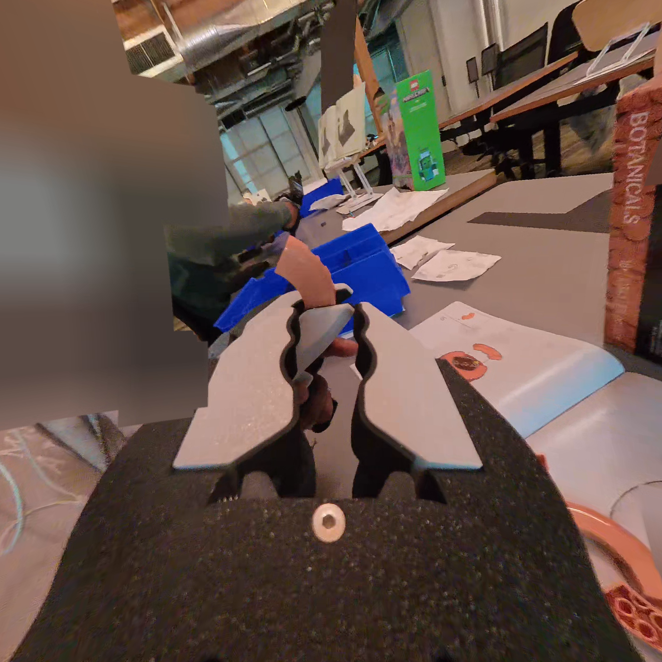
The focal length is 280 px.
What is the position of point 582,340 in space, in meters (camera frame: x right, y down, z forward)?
(0.237, 0.009, 0.262)

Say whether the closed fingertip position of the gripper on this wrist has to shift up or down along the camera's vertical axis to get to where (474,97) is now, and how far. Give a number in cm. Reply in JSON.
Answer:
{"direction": "up", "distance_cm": 402.6}

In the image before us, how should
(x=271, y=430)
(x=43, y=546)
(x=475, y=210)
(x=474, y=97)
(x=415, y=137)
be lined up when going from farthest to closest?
(x=474, y=97)
(x=415, y=137)
(x=475, y=210)
(x=43, y=546)
(x=271, y=430)

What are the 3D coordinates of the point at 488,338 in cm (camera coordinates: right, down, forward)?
(17.5, 0.8, 30.8)

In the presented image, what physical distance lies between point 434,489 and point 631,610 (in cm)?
17.0

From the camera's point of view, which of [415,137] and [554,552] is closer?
[554,552]

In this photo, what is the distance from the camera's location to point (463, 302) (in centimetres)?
38.6

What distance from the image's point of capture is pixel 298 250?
128mm

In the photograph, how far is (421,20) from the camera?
15.382 feet

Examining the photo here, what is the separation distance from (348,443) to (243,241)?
702 mm

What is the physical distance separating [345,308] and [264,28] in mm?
5395

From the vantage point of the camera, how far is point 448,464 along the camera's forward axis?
6.3 centimetres

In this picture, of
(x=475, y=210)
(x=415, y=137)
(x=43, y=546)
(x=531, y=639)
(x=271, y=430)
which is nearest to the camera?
(x=531, y=639)

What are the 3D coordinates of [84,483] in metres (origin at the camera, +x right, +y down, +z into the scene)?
(-0.195, 0.120, 0.219)

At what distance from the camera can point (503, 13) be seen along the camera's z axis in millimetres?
4018

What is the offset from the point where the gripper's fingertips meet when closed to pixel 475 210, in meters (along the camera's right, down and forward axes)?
(0.328, -0.262, 0.483)

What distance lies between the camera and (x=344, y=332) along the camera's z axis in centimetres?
44.9

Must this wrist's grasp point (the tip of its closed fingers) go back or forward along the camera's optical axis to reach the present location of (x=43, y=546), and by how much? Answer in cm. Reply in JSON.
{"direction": "forward", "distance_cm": 4.2}

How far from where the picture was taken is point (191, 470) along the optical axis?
6.1 cm

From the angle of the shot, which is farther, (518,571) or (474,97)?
(474,97)

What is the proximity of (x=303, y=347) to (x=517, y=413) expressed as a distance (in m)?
0.193

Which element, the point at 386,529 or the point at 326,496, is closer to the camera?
the point at 386,529

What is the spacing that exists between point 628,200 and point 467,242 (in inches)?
14.15

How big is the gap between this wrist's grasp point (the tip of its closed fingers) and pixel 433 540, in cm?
10.8

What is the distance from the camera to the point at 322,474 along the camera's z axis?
0.879 feet

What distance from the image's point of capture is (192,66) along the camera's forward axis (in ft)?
11.871

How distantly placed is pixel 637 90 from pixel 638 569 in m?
0.253
